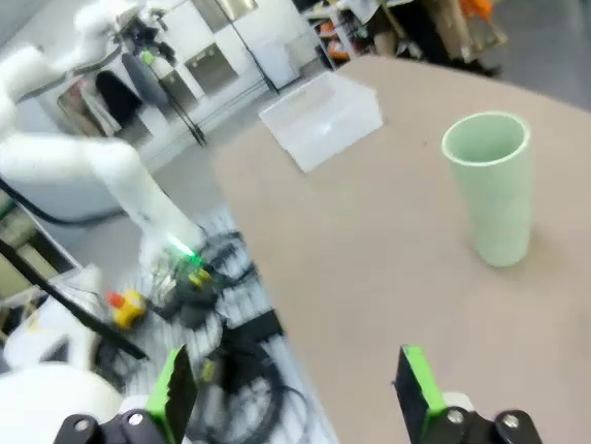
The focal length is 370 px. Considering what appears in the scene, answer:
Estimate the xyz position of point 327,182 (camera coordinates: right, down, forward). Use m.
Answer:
(0.059, -0.073, 0.683)

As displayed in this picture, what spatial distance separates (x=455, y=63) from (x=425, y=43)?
38.2cm

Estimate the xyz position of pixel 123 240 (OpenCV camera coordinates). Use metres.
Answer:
(-1.569, 0.151, 3.174)

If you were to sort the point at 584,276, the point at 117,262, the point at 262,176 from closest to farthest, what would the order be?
the point at 584,276 → the point at 262,176 → the point at 117,262

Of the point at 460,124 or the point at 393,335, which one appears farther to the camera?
the point at 393,335

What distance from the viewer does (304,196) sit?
684mm

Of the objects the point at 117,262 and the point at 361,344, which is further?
the point at 117,262

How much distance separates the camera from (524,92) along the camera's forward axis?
58.7 centimetres

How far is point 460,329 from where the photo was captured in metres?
0.364

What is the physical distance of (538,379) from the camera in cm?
28.1

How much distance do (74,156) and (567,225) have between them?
89.3 centimetres

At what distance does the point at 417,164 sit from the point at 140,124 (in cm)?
379.8

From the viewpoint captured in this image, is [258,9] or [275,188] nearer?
[275,188]

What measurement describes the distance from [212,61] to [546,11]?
346.4 cm

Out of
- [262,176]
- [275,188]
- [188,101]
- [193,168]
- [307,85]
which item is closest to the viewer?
[275,188]

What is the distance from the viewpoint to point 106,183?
2.580 ft

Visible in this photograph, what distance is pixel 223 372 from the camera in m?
0.611

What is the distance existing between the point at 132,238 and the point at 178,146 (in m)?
1.347

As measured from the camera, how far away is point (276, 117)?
93.9 cm

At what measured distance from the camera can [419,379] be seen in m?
0.106

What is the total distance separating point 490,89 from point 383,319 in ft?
1.711

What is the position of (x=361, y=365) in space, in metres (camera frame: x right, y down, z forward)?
(0.074, 0.158, 0.393)

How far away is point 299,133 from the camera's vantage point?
2.920 feet
